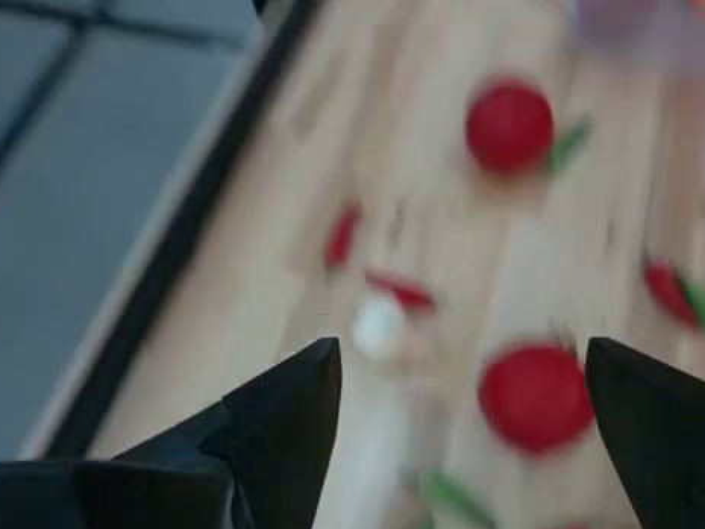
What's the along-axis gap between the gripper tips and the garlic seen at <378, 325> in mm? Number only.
213
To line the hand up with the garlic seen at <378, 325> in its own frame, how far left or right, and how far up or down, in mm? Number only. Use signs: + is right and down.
(-39, 91)
